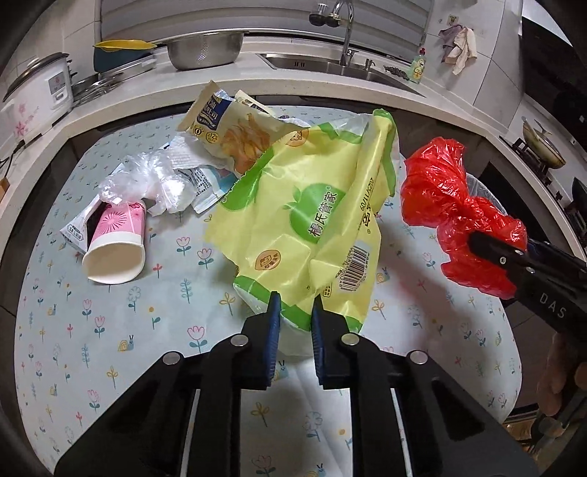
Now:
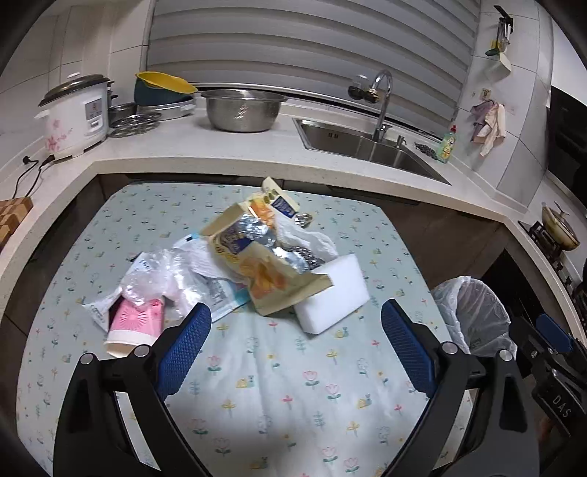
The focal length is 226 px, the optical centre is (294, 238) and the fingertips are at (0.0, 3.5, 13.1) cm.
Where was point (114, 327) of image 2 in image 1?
[94, 237]
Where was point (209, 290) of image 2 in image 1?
[191, 181]
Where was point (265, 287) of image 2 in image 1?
[250, 154]
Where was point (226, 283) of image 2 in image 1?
[209, 170]
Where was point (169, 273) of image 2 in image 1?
[148, 170]
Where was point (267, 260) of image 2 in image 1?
[248, 118]
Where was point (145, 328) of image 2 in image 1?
[126, 227]
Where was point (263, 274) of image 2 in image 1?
[246, 140]
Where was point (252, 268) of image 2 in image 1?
[233, 140]
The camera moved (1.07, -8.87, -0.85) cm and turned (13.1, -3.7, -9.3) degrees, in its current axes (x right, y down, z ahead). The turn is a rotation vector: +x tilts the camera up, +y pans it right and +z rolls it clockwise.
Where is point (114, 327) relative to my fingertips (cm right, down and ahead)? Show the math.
Match in image 1: (94, 237)
Lens distortion: too large to triangulate
Depth by eye ≈ 17.2 cm
Right of the camera ≈ -19.4 cm
Down from the camera ≈ 9.6 cm
Offset = (right, down, depth) - fingertips = (-19.4, 9.6, 17.2) - (0.0, 3.5, 13.1) = (-19.4, 6.1, 4.1) cm
Between the fingers? no
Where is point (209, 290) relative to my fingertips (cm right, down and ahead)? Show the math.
Match in image 1: (191, 181)
Lens distortion: too large to triangulate
Depth by eye ≈ 25.6 cm
Right of the camera ≈ -10.3 cm
Down from the camera ≈ 6.3 cm
Offset = (right, down, depth) - fingertips = (-10.3, 6.3, 25.6) - (0.0, 3.5, 13.1) = (-10.3, 2.8, 12.5) cm
Between the fingers? no
